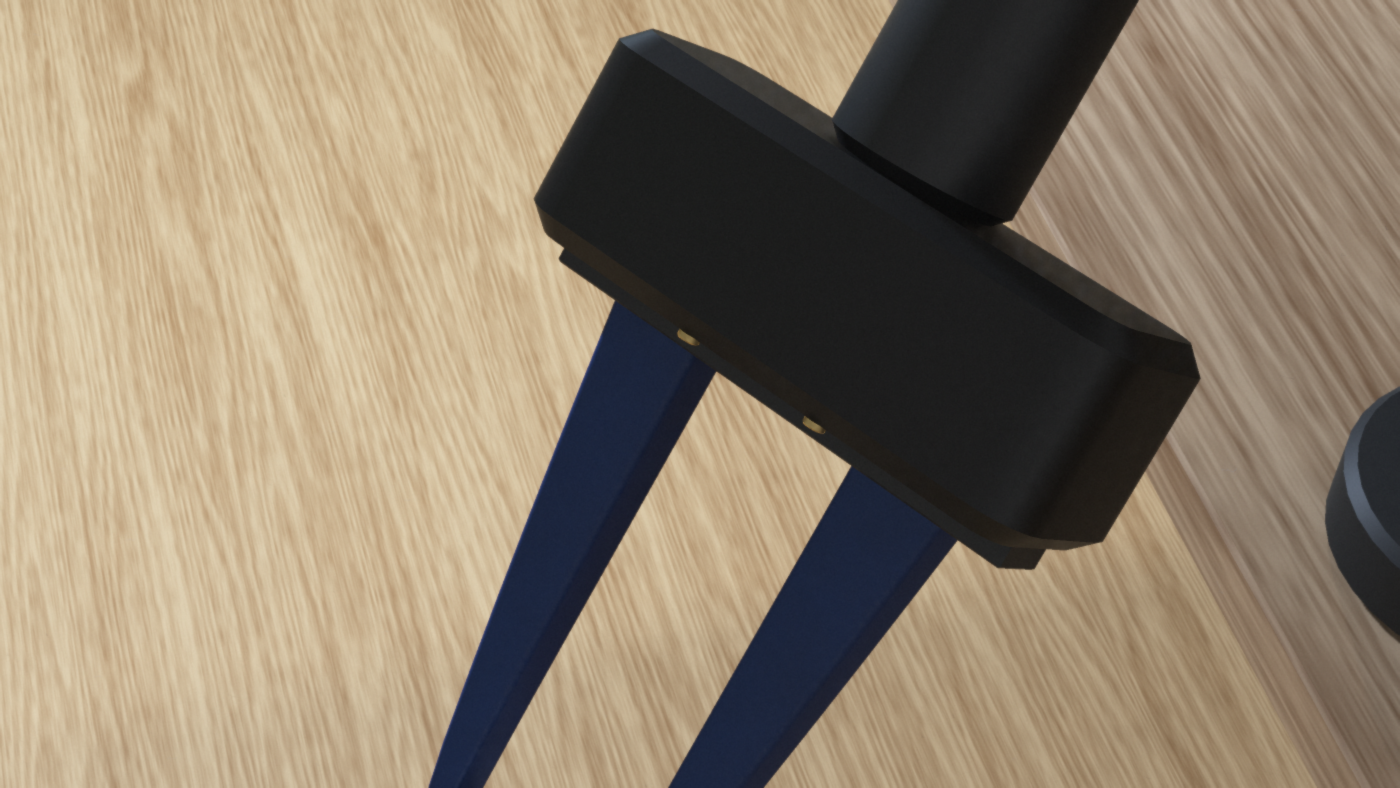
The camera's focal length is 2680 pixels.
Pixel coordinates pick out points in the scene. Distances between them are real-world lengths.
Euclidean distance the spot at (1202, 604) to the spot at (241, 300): 0.75 m
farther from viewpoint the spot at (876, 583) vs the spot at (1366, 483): The spot at (1366, 483)
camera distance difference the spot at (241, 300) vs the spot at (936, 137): 1.51 m
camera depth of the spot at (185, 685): 1.77 m
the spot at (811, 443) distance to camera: 1.98 m
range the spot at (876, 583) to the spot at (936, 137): 0.09 m
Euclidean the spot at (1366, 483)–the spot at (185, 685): 1.00 m
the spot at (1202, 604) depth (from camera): 1.90 m
